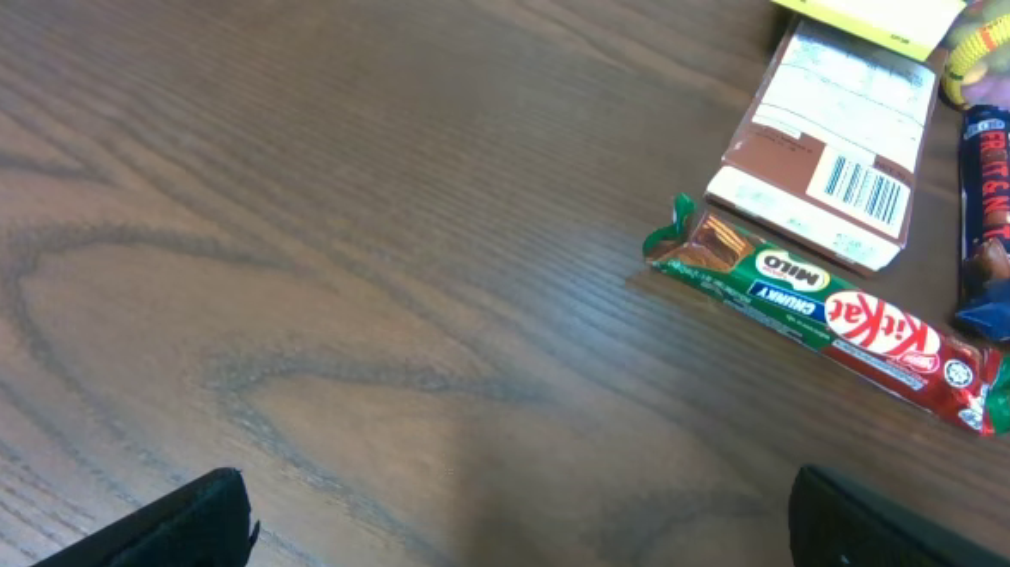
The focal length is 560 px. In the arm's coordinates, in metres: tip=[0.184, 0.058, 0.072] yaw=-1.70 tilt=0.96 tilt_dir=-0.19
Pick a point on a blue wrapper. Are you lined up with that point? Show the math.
Blue wrapper: at (1009, 308)
Going straight down, the gripper lands at: (483, 564)
Offset right in the image ≈ 0.194 m
Offset up in the image ≈ 0.089 m
Image right, in the arm's axes = (cos(yaw), sin(yaw)) = (cos(-1.70), sin(-1.70)) = (-0.129, -0.992)
Image up, in the arm's axes = (-sin(yaw), cos(yaw)) = (0.992, -0.129)
Move = offset right × image right + offset up × image up = 0.194 × (-0.129, -0.992) + 0.089 × (0.992, -0.129) = (0.063, -0.204) m
Goal = tip + move = (0.184, 0.058) + (0.063, -0.204) = (0.247, -0.146) m
Length of the move = √(0.063² + (-0.204)²) = 0.214 m
Lined up (within 0.02 m)? 0.214 ≥ 0.02, so no
